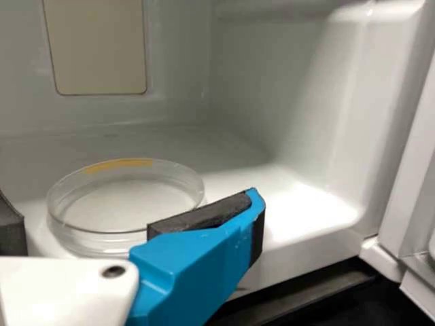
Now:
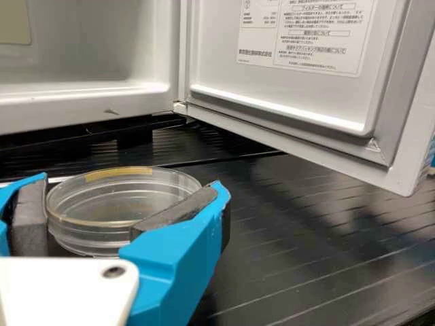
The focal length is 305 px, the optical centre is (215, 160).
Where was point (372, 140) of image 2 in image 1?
out of view
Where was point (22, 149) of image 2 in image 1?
out of view
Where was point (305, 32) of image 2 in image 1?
out of view
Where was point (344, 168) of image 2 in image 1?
out of view
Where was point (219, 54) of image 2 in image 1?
out of view
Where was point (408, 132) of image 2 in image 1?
out of view
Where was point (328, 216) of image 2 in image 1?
out of view
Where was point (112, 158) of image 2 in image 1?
out of view
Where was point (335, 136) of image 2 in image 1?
out of view
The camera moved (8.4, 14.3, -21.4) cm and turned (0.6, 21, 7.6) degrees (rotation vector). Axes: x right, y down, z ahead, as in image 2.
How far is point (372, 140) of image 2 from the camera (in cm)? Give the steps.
In image 1: out of view, so can't triangulate
Estimated depth ~ 24.2 cm
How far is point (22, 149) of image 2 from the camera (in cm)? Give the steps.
In image 1: out of view, so can't triangulate
Estimated depth ~ 32.7 cm
